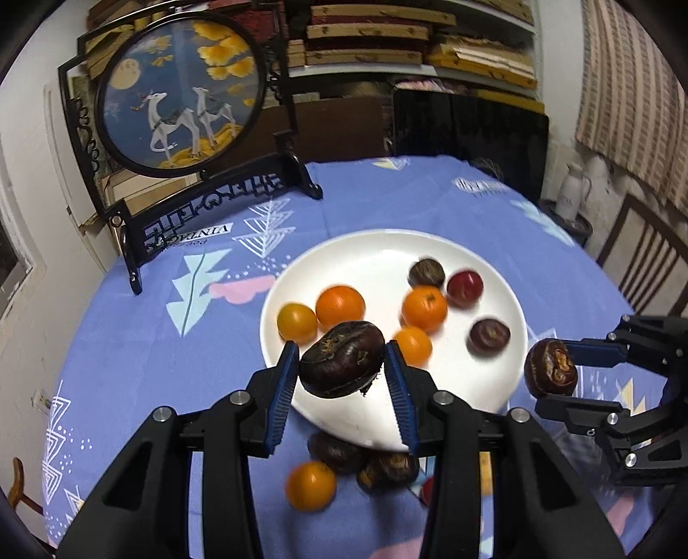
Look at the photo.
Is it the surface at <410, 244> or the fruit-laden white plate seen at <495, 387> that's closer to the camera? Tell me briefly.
Pretty sure it's the fruit-laden white plate seen at <495, 387>.
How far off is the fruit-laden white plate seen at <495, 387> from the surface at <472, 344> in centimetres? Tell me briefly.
roughly 4.7 centimeters
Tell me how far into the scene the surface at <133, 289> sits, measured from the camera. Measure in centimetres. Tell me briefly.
I'd say 32.2 centimeters.
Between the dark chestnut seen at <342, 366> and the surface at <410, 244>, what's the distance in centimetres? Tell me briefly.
Around 24.8 centimeters, point to point.
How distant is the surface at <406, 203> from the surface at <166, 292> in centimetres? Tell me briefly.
42.2 centimeters or so.
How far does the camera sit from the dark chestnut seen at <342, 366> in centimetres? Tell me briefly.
Approximately 10.4 centimeters.
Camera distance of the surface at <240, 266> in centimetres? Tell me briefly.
I'd say 35.0 centimeters.
